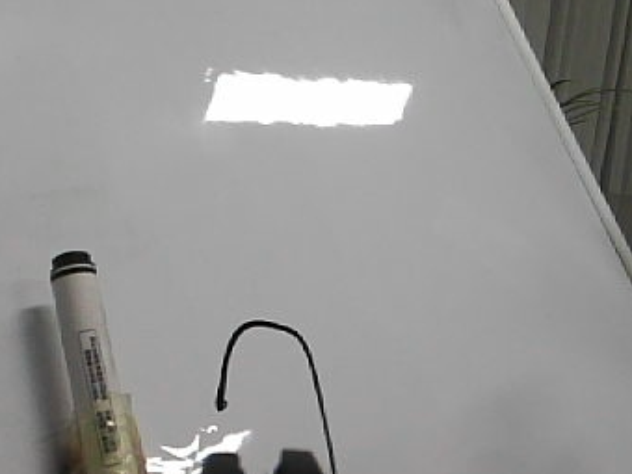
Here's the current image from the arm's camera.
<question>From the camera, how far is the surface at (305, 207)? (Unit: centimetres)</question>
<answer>43.9 cm</answer>
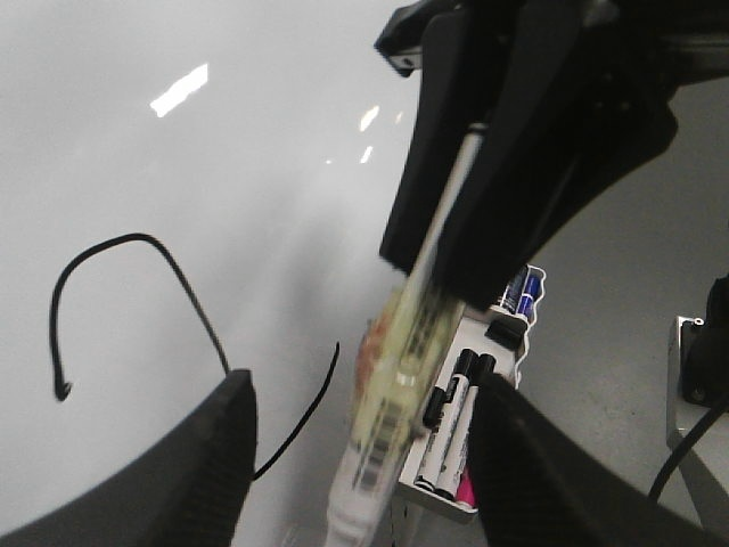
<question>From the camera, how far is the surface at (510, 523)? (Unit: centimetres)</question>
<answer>9.0 cm</answer>
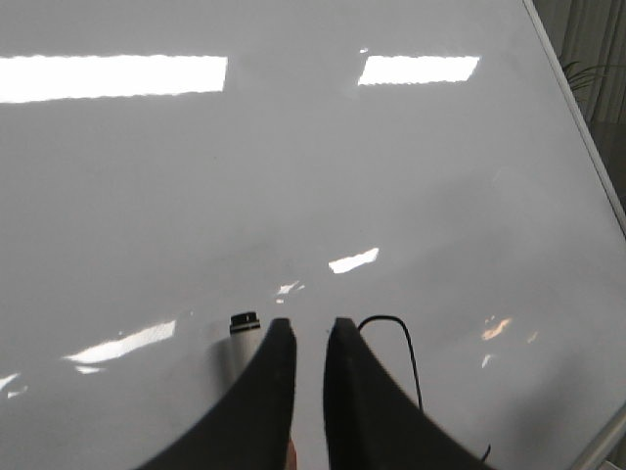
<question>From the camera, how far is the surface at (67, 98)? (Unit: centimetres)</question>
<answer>23.4 cm</answer>
